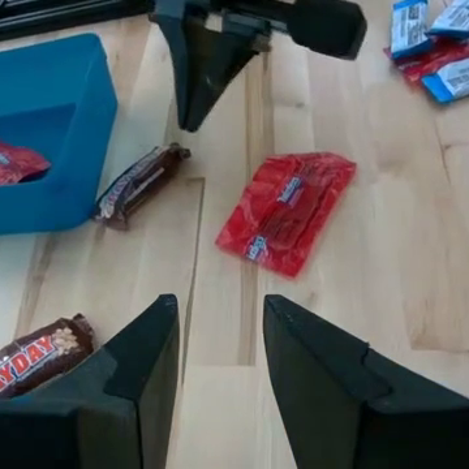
1. Which is closer to the gripper's fingertips, the bin at (30,95) or the red packet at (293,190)?
the red packet
2. In image coordinates, is the brown PayDay bar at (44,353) located right or left of the red packet?
left
3. up or down in the image to move the gripper toward the brown PayDay bar?
down
